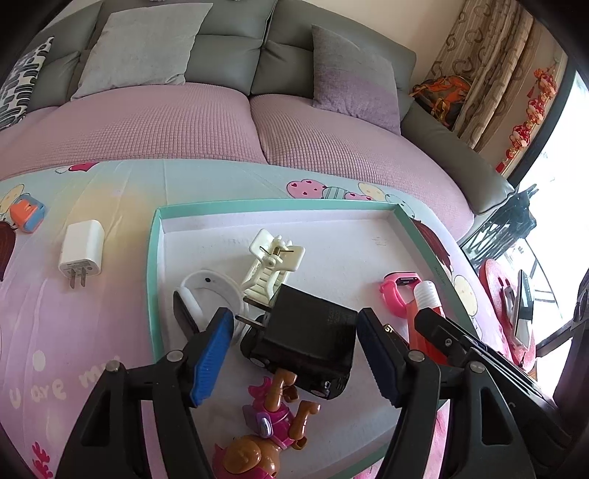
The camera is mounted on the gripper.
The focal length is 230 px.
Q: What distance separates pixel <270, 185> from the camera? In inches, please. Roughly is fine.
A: 11 inches.
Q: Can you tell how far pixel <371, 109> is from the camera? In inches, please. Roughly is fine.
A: Pixel <371, 109> sits about 26 inches away.
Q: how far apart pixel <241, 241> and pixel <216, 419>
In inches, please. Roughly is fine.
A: Around 6 inches, point to point.
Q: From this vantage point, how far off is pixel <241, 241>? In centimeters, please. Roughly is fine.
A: About 20 centimeters from the camera.
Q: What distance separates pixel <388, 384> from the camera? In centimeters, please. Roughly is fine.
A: Maybe 7 centimeters.
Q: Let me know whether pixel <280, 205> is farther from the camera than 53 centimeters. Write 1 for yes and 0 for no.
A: 0
